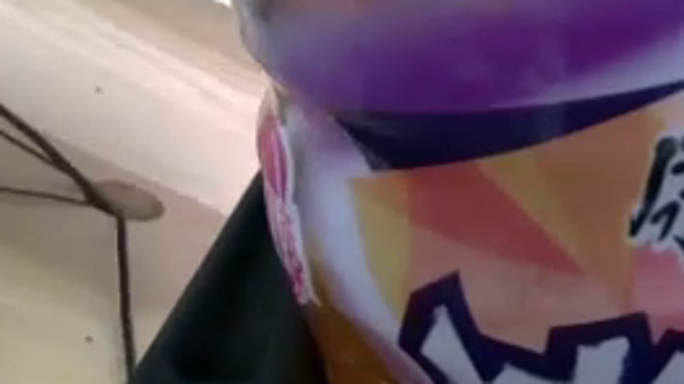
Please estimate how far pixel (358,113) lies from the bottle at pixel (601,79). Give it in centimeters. about 1.8 centimeters
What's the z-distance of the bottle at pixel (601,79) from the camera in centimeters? about 5.5 centimeters
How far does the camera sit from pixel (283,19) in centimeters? about 6.5 centimeters
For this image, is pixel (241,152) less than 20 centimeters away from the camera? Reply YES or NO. NO
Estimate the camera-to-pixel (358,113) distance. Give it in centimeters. about 6.4 centimeters
